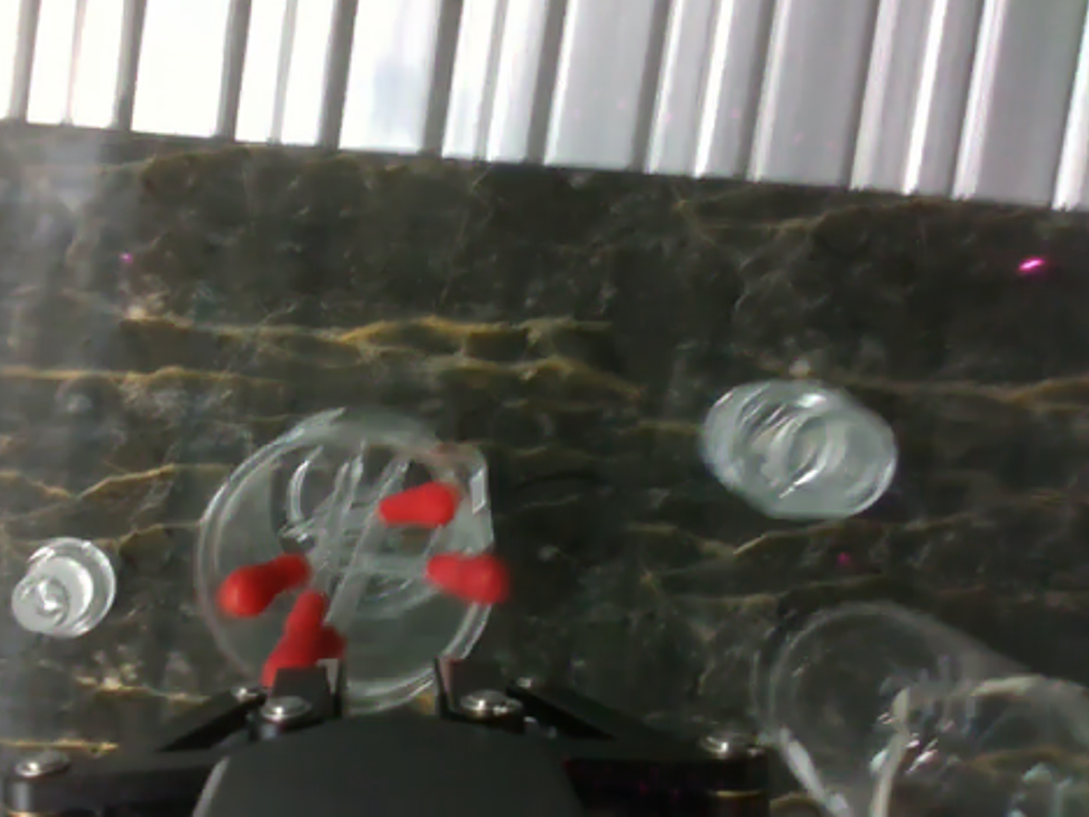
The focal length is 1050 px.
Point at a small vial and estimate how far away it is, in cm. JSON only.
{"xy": [63, 592], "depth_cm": 40.1}
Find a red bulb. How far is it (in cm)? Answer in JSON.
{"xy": [473, 576], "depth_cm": 32.1}
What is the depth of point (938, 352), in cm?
39.7
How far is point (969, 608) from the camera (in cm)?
40.0
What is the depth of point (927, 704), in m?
0.402
